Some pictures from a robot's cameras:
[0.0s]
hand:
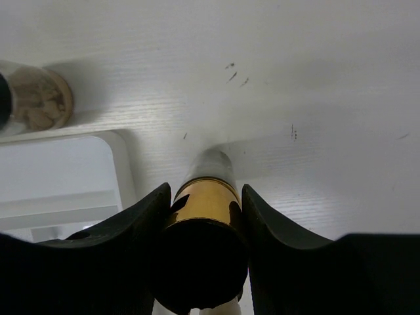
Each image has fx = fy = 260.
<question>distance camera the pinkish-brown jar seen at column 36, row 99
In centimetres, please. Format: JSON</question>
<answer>{"estimate_cm": 21.4}</answer>
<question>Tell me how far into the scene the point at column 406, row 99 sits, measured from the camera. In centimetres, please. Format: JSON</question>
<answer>{"estimate_cm": 27.3}</answer>
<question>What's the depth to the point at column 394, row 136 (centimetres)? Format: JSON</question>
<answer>{"estimate_cm": 28.1}</answer>
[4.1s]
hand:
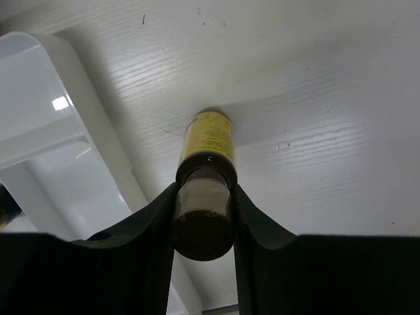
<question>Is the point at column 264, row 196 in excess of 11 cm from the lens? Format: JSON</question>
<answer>{"estimate": true}</answer>
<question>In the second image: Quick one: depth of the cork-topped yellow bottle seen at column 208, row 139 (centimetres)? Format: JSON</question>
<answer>{"estimate_cm": 16.3}</answer>
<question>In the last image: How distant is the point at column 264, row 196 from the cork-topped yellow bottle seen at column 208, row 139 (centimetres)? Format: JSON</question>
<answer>{"estimate_cm": 13.4}</answer>
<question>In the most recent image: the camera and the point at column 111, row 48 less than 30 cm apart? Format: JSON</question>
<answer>{"estimate": true}</answer>
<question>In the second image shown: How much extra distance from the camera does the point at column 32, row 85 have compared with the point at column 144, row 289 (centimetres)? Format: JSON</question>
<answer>{"estimate_cm": 15.8}</answer>
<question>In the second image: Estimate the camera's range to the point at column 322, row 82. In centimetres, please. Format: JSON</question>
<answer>{"estimate_cm": 22.8}</answer>
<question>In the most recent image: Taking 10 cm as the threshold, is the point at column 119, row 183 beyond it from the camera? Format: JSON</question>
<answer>{"estimate": true}</answer>
